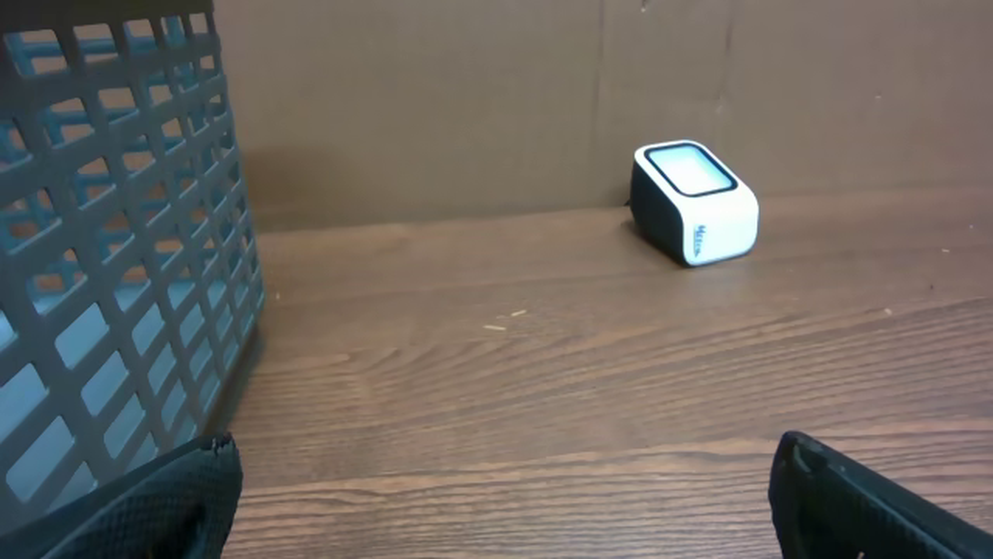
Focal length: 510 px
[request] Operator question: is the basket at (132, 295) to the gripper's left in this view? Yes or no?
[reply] Yes
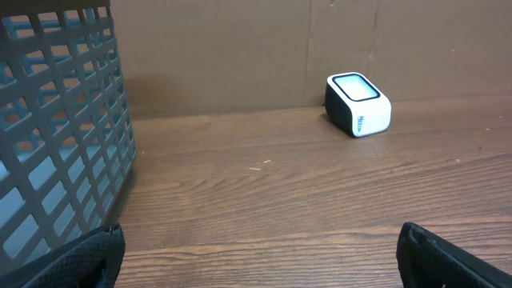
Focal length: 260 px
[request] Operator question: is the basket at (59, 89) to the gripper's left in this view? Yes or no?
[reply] Yes
